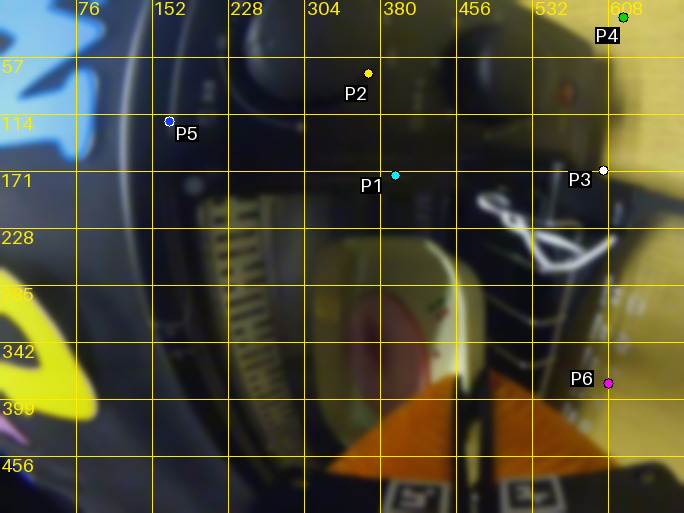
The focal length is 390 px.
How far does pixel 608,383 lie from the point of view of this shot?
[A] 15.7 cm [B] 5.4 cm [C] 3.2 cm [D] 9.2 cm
A
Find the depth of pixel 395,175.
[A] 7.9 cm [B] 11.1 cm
B
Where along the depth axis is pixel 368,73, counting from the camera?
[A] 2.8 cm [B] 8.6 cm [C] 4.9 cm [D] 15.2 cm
B
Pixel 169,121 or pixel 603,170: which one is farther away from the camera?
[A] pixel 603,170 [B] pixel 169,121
A
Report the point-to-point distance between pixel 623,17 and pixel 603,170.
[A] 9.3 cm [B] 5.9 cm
A
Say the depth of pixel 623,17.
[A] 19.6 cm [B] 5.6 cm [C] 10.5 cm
C
